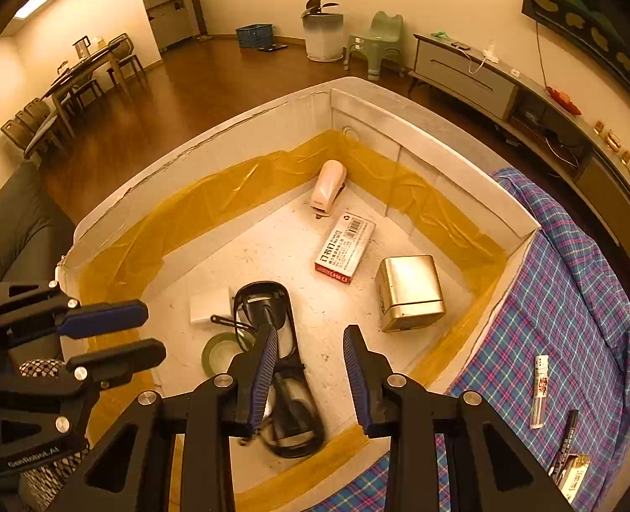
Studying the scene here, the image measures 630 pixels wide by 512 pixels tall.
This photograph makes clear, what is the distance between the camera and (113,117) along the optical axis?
5.622ft

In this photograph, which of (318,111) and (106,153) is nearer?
(318,111)

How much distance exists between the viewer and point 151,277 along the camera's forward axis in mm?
225

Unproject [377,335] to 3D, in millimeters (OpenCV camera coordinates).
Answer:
(55, 70, 215)

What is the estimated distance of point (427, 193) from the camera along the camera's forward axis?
206 mm

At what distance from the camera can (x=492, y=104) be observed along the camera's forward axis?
92.3 cm

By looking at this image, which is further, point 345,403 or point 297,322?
point 297,322

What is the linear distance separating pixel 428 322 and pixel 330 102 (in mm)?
225

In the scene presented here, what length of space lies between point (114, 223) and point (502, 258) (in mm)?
311

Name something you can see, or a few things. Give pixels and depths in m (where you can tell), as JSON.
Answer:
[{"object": "plaid cloth", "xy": [560, 296]}, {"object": "tape roll", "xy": [208, 354], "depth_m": 0.203}, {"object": "pen", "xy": [564, 442]}, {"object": "packet", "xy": [575, 476]}, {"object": "small tube", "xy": [540, 392]}, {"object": "glasses", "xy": [263, 300]}]

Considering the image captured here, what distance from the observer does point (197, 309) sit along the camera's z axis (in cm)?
21.3

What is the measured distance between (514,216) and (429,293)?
0.290 ft

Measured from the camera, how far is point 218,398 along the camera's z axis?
0.067 metres

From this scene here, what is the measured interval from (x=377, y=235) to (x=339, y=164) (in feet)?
0.278

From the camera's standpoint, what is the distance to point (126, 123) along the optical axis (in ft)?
5.009

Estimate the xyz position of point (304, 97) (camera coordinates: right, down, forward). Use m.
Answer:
(-0.009, -0.146, 0.206)

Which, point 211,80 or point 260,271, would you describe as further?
point 211,80

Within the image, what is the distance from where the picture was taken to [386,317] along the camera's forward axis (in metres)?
0.196
